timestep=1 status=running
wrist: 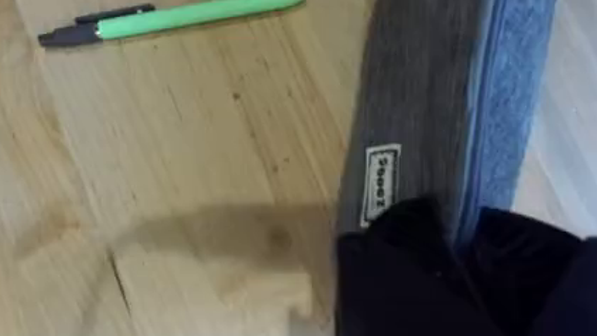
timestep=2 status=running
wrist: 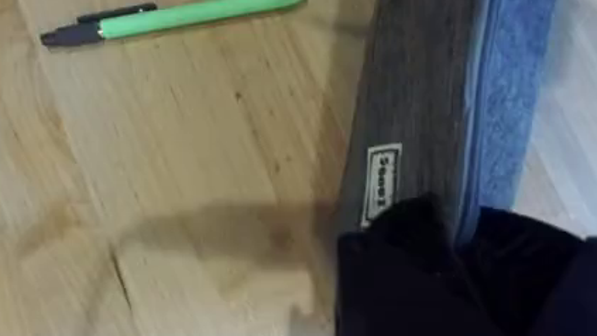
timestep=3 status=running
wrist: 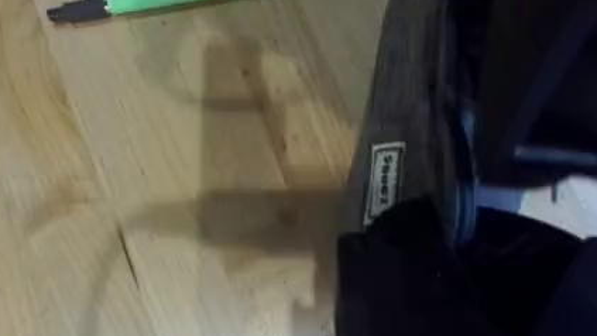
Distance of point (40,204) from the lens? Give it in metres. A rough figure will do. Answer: 0.28 m
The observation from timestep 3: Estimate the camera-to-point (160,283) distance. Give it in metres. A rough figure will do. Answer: 0.27 m
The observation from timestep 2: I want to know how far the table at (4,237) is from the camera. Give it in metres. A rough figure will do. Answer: 0.28 m
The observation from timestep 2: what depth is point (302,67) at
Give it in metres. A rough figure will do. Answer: 0.29 m
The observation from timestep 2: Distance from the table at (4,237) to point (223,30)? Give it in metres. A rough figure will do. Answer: 0.16 m
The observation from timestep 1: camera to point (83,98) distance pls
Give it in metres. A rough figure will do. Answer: 0.29 m
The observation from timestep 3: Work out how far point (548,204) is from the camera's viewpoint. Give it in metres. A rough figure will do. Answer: 0.26 m
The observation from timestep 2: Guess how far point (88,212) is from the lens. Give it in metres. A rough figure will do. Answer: 0.28 m
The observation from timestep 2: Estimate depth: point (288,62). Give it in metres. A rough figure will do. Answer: 0.29 m
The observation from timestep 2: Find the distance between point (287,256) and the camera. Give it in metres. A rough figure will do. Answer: 0.27 m
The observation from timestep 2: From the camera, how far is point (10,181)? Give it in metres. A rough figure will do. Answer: 0.29 m
